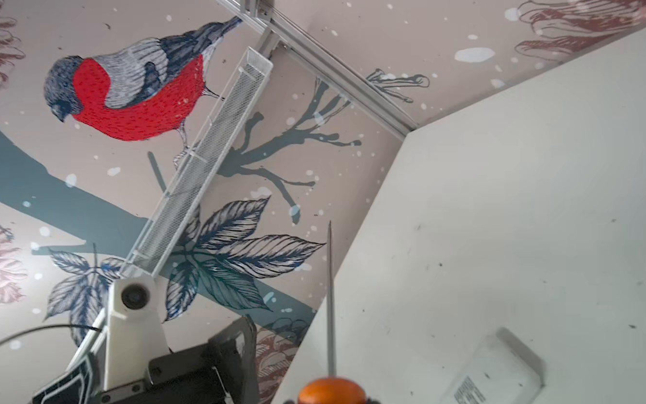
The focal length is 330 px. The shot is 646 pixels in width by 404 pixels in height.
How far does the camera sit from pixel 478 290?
31.9 cm

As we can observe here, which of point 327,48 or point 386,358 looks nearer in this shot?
point 386,358

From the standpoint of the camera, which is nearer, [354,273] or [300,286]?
[354,273]

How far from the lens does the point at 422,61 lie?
59.0 centimetres

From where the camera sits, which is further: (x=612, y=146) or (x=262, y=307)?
(x=262, y=307)

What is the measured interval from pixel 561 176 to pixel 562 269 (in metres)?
0.09

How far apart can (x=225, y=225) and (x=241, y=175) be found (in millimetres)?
108

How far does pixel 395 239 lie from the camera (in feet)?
1.76

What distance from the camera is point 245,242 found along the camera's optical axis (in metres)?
0.72

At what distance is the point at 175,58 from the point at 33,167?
1.088ft

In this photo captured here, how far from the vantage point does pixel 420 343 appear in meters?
0.35

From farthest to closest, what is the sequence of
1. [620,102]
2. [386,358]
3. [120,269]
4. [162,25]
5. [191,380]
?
[162,25]
[120,269]
[386,358]
[620,102]
[191,380]

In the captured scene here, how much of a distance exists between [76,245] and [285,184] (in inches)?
16.91

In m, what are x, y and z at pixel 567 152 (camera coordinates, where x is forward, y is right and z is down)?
(0.313, 0.237, -0.043)

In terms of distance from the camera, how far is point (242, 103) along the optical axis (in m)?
0.68

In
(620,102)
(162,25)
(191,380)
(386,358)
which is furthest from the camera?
(162,25)

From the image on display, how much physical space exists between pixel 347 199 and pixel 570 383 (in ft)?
1.94

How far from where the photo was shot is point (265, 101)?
0.73 meters

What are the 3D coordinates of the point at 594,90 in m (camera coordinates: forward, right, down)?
(0.324, 0.269, -0.102)

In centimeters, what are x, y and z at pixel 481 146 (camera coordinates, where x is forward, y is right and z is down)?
(45.1, 21.9, -7.0)

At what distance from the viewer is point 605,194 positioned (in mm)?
255

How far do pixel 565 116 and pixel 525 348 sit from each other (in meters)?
0.23

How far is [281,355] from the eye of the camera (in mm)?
735
